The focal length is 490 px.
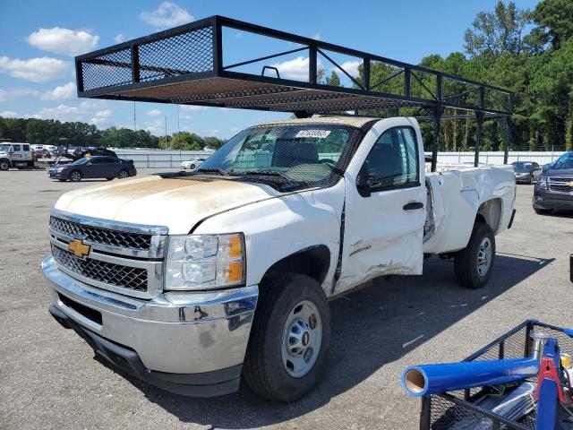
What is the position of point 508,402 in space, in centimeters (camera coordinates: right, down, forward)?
(123, 104, 270)

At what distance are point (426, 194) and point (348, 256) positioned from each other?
1.51m

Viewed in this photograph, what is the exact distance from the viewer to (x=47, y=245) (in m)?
8.79

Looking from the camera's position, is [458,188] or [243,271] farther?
[458,188]

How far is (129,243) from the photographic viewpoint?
2.96 meters

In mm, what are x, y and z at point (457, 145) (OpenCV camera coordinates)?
(23758, -9665, 67812)

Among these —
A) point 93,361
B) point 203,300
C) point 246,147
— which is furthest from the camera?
point 246,147

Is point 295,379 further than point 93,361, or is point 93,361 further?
point 93,361

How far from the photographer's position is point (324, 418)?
3164 millimetres

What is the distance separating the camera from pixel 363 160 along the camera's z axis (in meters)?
4.04

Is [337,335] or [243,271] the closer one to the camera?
[243,271]

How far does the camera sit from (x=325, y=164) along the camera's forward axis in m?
4.05

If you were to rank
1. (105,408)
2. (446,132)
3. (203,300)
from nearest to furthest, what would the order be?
(203,300)
(105,408)
(446,132)

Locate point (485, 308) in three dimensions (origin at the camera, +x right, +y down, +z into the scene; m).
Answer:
(2.21, 1.04, 5.40)

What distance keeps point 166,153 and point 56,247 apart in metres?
54.5

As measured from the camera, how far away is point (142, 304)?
2.83 meters

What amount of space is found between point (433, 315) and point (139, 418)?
321cm

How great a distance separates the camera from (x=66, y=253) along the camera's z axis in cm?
353

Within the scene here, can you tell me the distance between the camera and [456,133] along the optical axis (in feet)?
214

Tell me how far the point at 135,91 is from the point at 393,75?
2973mm

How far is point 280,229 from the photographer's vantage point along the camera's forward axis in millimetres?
3148

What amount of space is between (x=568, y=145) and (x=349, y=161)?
54.9 metres

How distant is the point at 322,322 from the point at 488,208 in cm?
397
